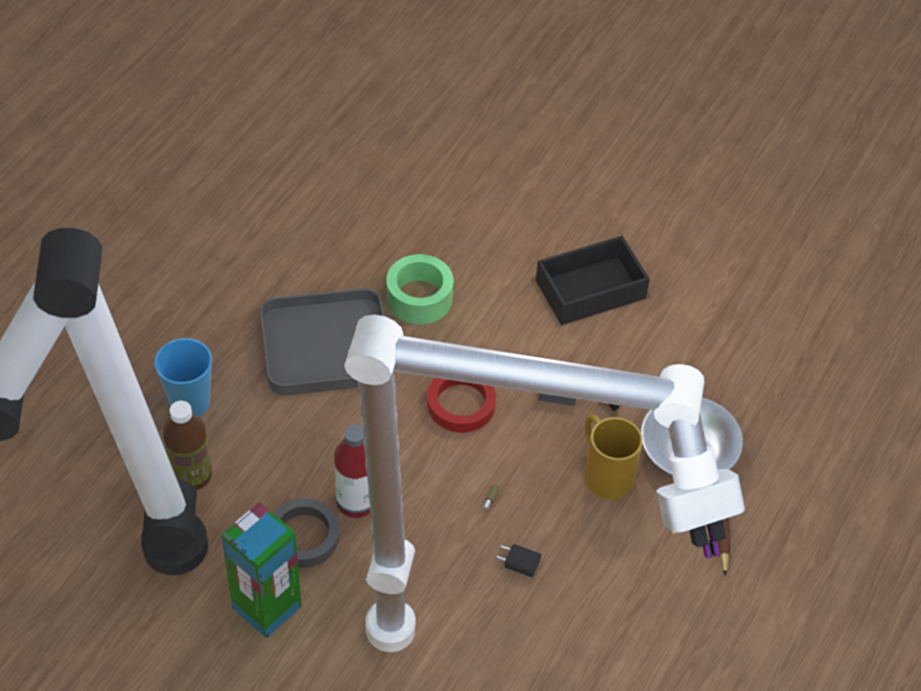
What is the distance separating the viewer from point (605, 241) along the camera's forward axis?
2.776m

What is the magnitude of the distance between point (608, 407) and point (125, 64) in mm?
1126

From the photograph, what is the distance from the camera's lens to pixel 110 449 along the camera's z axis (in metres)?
2.553

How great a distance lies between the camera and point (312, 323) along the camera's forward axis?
2710 mm

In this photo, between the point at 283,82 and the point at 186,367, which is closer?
the point at 186,367

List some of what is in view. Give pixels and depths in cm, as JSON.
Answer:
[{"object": "mug", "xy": [617, 446], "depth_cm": 254.4}, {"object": "box", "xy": [262, 569], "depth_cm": 222.6}]

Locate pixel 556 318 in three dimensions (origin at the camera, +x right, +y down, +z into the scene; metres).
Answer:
(0.157, -0.045, 2.738)

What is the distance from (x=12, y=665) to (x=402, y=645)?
540 mm

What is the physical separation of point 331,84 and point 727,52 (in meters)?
0.742

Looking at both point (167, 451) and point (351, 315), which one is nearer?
point (167, 451)

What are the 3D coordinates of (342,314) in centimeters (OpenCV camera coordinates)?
(-19.2, -5.1, 272.4)

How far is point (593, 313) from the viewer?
8.989 ft

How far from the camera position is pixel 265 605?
2.299m

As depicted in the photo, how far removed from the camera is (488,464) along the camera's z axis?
2.559 m

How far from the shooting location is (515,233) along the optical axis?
284.7 cm

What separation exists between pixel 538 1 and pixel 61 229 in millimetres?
1496

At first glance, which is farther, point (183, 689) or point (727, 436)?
point (727, 436)

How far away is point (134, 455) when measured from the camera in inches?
86.96
